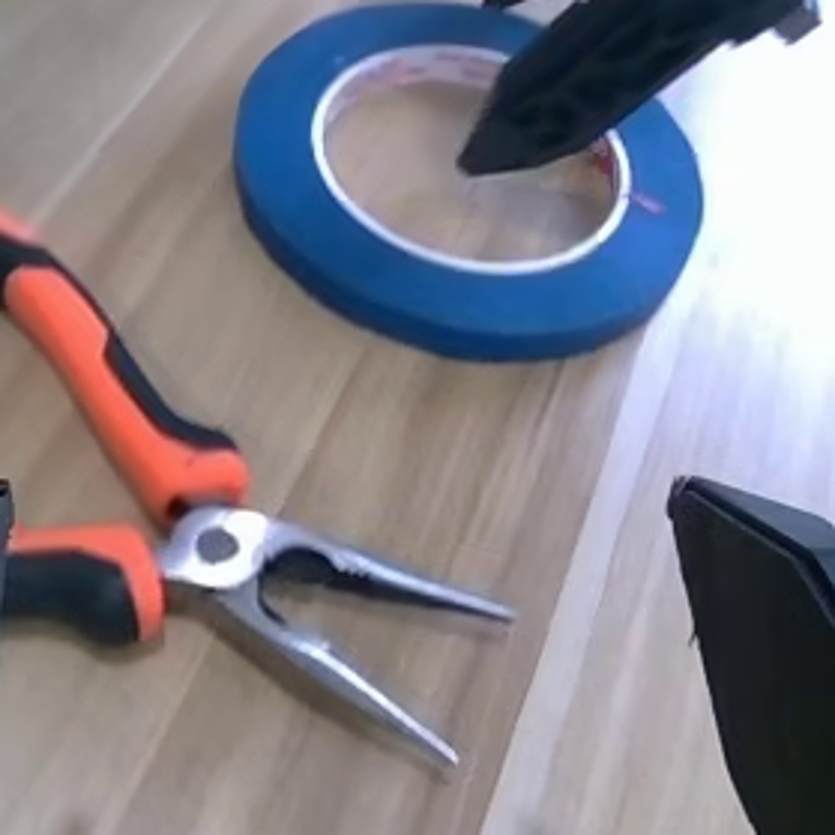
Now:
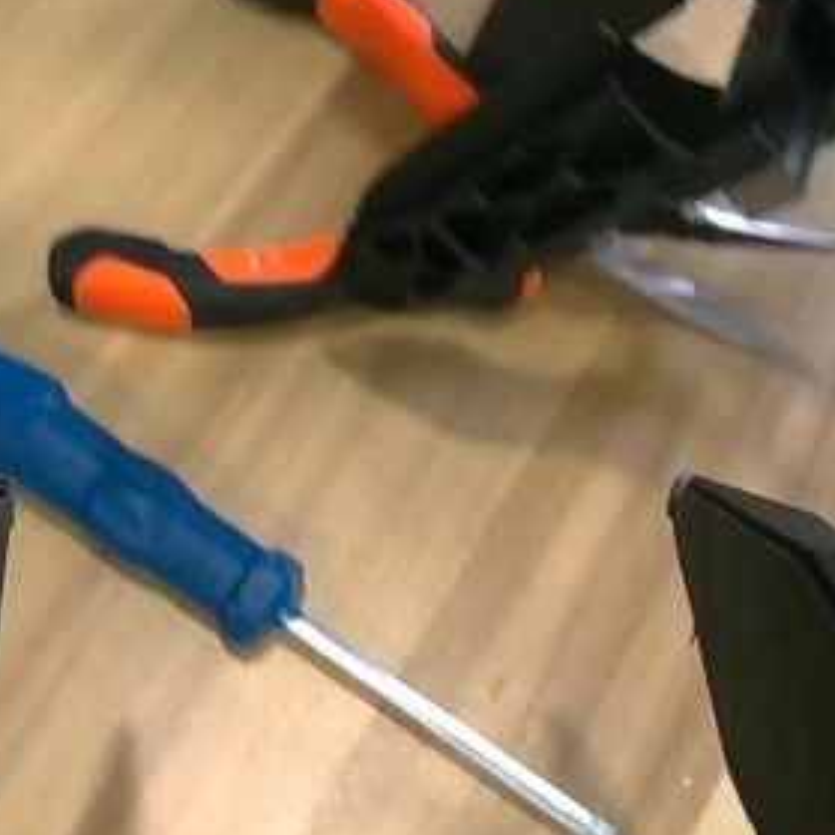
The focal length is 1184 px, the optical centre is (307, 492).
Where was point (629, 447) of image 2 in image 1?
[228, 766]
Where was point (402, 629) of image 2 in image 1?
out of view
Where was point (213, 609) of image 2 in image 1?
out of view
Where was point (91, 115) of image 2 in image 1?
out of view
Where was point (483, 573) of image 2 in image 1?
out of view
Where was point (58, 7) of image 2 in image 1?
out of view
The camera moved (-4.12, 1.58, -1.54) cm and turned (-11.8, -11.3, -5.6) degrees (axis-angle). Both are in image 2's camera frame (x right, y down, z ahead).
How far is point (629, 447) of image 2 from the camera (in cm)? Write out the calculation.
In image 1: (228, 766)
Lens distortion: small
Without the rotation = (228, 766) rotated by (11.8, 11.3, 5.6) degrees = (448, 520)
Shift in x = 448 - 629 = -181 px
Pixels from centre = 448 - 307 = 141 px
Depth = (focal length · move right - pixels from centre · move ahead) / shift = (1184 · (-4.12) - 141 · (-1.54)) / (-181) = (-4878.08 - (-217.14)) / (-181) = -4660.94 / (-181) = 25.8 cm
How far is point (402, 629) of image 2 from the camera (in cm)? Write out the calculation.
In image 1: out of view, so can't triangulate
Depth by eye ≈ 23.7 cm
